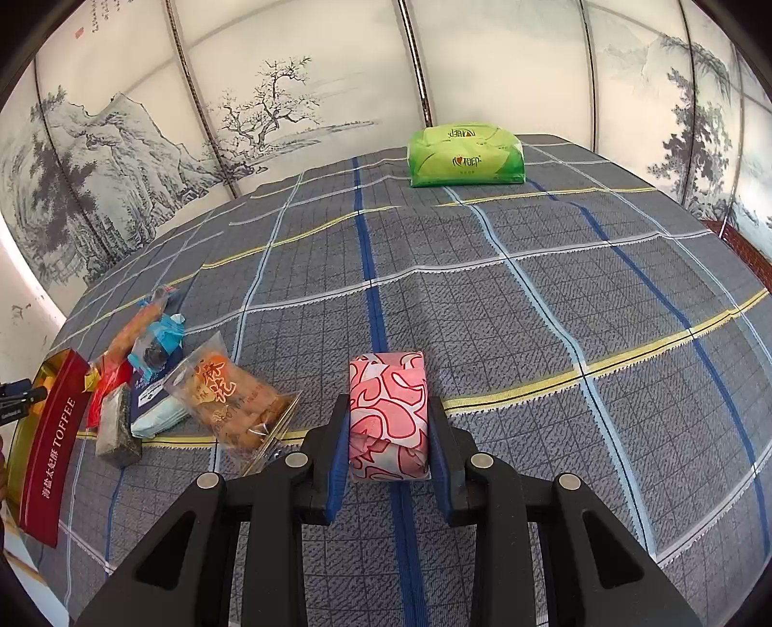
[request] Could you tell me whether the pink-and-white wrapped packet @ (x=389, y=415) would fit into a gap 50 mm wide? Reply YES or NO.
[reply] YES
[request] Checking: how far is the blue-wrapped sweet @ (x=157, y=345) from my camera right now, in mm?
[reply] Roughly 171 mm
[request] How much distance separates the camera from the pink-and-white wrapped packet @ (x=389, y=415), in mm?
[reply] Roughly 101 mm
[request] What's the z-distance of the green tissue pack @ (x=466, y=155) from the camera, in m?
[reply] Roughly 0.282 m
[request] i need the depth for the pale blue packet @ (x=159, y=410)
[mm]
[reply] Roughly 152 mm
